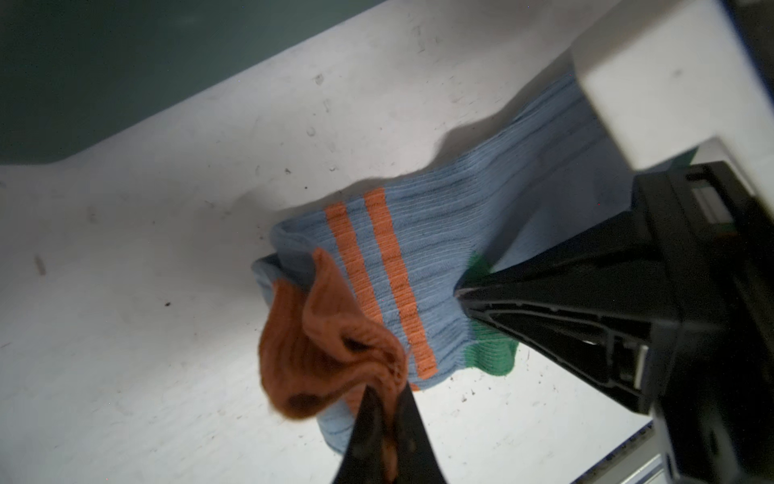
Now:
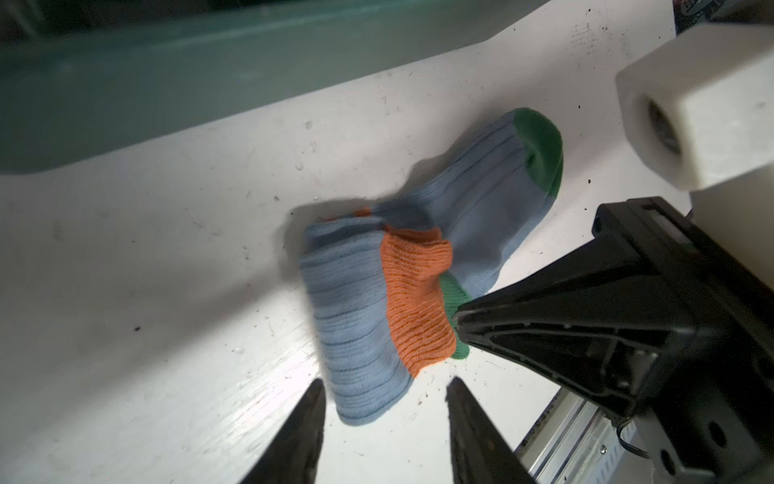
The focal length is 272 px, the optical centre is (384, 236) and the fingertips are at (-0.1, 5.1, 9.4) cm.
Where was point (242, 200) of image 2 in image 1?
[251, 175]
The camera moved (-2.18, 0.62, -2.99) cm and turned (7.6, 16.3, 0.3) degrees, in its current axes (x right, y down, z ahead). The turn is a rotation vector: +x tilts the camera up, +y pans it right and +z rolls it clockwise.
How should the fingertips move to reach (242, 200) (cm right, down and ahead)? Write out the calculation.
In image 1: (251, 175)
Lens distortion: small
Corrected for the turn = (251, 175) rotated by (-7.6, -16.3, -0.3) degrees = (141, 204)
Shift in x = 141 - 242 = -101 px
Pixels from centre = 141 - 384 = -243 px
Depth = (focal length * move right - pixels from centre * move ahead) / shift = (272 * (-2.18) - (-243) * (-2.99)) / (-101) = (-592.96 - 726.57) / (-101) = -1319.53 / (-101) = 13.1 cm
Right of the camera = (x - centre x) * depth / focal length = (242 - 384) * 13.1 / 272 = -6.8 cm
Down from the camera = (y - centre y) * depth / focal length = (200 - 236) * 13.1 / 272 = -1.7 cm
From the fingertips = (right, down, depth) - fingertips = (-6.8, -1.7, 13.1) - (-0.1, 5.1, 9.4) = (-6.7, -6.8, 3.7) cm
Would the fingertips close on that exact spot? no
